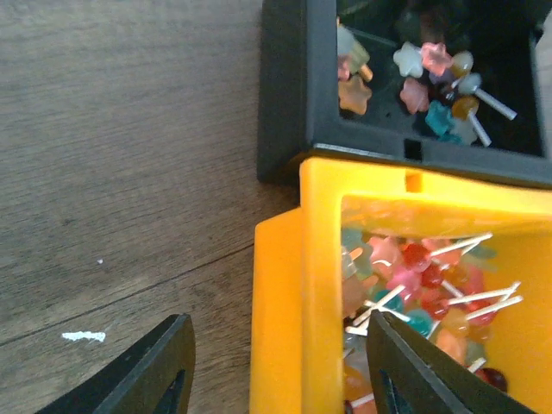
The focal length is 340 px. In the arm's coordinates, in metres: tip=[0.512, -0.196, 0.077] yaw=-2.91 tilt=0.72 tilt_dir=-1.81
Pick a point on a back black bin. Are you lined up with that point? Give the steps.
Back black bin: pixel (304, 124)
Going straight down, the gripper lands at: (281, 333)
Error right in the image ≈ 0.002 m
Error up in the image ≈ 0.057 m
Image right, in the arm's axes = (cos(yaw), sin(yaw)) = (cos(-2.91), sin(-2.91)) = (-0.973, -0.230)
Image up, in the arm's axes = (-sin(yaw), cos(yaw)) = (0.230, -0.973)
Move = error right · image right + error up · image up = 0.002 · (-0.973, -0.230) + 0.057 · (0.230, -0.973) = (0.011, -0.056) m
Goal = tip + move = (0.512, -0.196) + (0.011, -0.056) = (0.523, -0.252) m
Length of the move = √(0.011² + (-0.056)²) = 0.057 m
Lined up (within 0.02 m)? 0.057 ≥ 0.02, so no
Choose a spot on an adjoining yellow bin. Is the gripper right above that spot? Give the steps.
Adjoining yellow bin: pixel (373, 197)
Going straight down, the gripper lands at: (281, 333)
Error right in the image ≈ 0.024 m
Error up in the image ≈ 0.038 m
Image right, in the arm's axes = (cos(yaw), sin(yaw)) = (cos(-2.91), sin(-2.91)) = (-0.973, -0.230)
Image up, in the arm's axes = (-sin(yaw), cos(yaw)) = (0.230, -0.973)
Move = error right · image right + error up · image up = 0.024 · (-0.973, -0.230) + 0.038 · (0.230, -0.973) = (-0.015, -0.042) m
Goal = tip + move = (0.512, -0.196) + (-0.015, -0.042) = (0.497, -0.238) m
Length of the move = √((-0.015)² + (-0.042)²) = 0.045 m
Lined up (within 0.02 m)? 0.045 ≥ 0.02, so no
